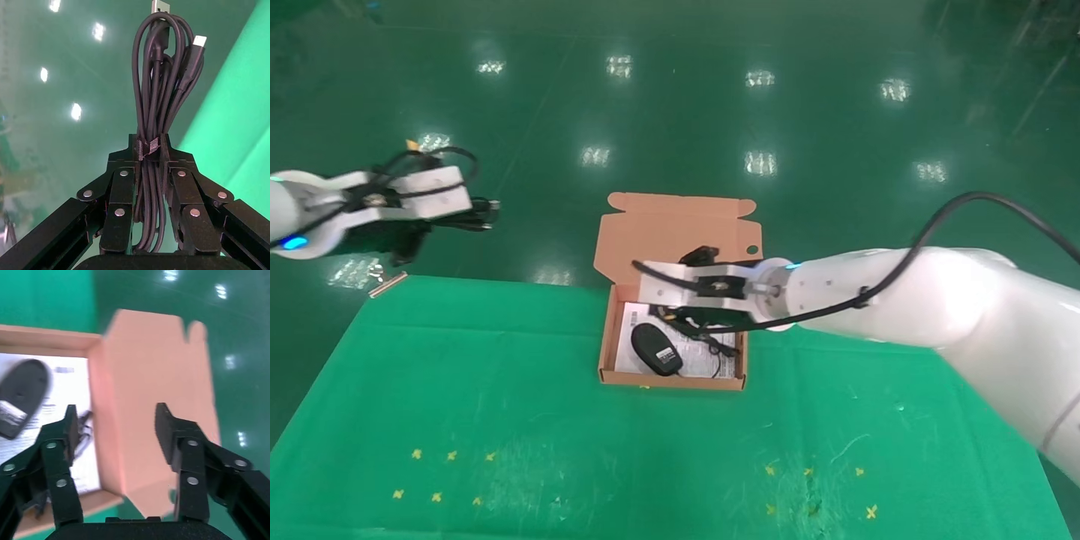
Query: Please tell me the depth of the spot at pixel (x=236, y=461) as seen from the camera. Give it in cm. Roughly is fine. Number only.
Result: 11
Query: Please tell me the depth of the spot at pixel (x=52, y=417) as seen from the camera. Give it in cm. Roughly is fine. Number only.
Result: 35
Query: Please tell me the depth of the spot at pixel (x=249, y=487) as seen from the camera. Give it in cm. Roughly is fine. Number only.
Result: 10
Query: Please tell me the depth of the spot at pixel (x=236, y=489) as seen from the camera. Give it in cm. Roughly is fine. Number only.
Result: 10
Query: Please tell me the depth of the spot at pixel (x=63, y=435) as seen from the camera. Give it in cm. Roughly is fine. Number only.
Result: 12
